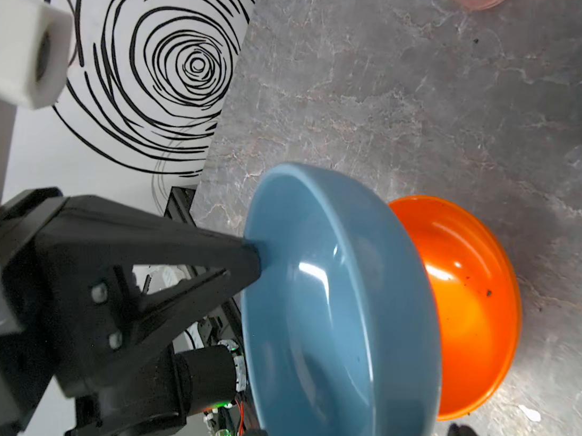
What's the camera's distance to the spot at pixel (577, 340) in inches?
6.4 inches.
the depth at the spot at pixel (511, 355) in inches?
5.6 inches.
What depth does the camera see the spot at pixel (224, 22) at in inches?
20.8 inches.
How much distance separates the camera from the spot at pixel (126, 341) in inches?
6.4 inches.
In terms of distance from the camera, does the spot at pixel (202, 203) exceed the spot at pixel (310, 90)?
Yes.
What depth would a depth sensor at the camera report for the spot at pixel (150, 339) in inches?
6.5 inches.
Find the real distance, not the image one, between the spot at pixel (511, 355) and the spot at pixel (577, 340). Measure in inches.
2.2 inches.
